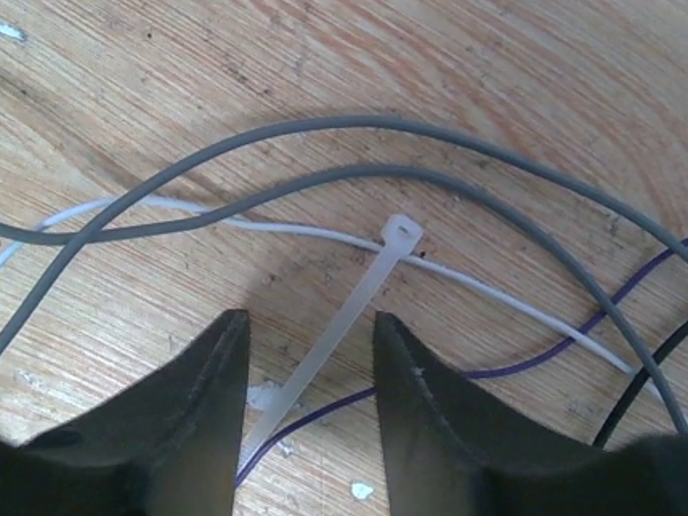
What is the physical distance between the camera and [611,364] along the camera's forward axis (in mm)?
158

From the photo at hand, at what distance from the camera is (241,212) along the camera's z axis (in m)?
0.151

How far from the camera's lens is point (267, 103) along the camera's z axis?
14.7 centimetres

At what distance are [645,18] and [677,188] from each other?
4.1 cm

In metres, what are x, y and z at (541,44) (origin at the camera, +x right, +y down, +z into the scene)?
(0.046, -0.050, 0.146)

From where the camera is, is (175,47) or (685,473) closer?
(685,473)

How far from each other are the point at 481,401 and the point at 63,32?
4.84 inches

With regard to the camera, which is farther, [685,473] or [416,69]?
[416,69]

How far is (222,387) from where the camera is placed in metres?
0.103

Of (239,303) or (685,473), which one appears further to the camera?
(239,303)

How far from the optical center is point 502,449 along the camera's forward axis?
0.237 ft

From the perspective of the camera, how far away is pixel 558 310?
156mm

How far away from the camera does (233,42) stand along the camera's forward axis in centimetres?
14.4

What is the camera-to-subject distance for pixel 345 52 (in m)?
0.145

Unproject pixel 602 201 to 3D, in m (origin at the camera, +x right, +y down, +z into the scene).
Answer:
(0.059, -0.013, 0.145)

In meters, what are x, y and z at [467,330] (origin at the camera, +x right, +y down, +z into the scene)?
(0.030, 0.018, 0.156)

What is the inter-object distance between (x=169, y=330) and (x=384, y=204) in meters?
0.061

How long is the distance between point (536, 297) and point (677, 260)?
0.116 ft

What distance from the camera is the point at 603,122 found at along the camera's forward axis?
0.149 m

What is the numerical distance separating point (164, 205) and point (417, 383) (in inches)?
2.87
